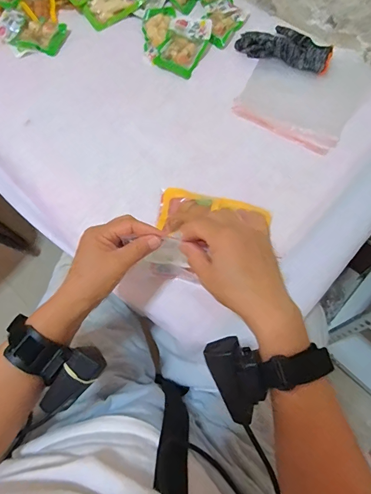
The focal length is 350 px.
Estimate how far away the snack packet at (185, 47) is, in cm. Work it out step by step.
Edge pixels: (207, 19), (179, 76)
Physical size ≈ 11.8 cm
Size in the image = √((207 - 179)² + (76 - 19)²) = 64 px
Distance = focal length × physical size / size in the image = 350 × 11.8 / 64 = 64.5 cm
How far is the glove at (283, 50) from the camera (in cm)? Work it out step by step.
Edge pixels: (240, 35), (331, 58)
Physical size ≈ 17.3 cm
Size in the image = √((331 - 240)² + (58 - 35)²) = 94 px
Distance = focal length × physical size / size in the image = 350 × 17.3 / 94 = 64.4 cm
